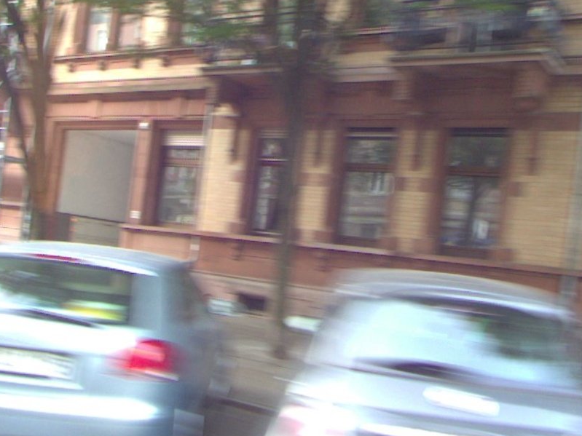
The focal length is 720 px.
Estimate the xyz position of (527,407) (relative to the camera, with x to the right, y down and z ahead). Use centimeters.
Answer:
(96, 74, 284)

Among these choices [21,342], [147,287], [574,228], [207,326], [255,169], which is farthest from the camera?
[255,169]

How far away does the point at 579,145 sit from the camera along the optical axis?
1099 centimetres

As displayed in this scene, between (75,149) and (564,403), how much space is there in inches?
671

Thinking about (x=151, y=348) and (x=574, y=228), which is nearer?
(x=151, y=348)

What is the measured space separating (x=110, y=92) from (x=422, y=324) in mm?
14674

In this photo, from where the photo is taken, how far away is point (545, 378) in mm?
3488

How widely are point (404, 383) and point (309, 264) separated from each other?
34.2ft

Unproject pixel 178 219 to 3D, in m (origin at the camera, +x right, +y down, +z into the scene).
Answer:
(-2.66, 0.05, 17.21)

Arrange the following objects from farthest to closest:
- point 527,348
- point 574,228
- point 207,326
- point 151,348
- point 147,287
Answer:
point 574,228, point 207,326, point 147,287, point 151,348, point 527,348

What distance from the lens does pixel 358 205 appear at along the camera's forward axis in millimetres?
14898

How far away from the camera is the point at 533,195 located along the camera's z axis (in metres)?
11.2

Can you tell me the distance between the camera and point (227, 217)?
47.7ft

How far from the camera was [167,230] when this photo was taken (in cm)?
1535

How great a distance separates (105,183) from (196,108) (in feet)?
16.5

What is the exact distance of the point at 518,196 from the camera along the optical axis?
1136 cm

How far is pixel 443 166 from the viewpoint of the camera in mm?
12250

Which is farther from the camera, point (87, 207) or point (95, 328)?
point (87, 207)

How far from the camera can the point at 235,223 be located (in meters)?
14.4

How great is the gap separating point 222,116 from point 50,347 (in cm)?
1151

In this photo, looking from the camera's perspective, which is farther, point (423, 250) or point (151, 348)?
point (423, 250)

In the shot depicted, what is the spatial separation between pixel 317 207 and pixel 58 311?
9626mm

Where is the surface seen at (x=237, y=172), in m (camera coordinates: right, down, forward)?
(-1.06, -0.86, 14.49)
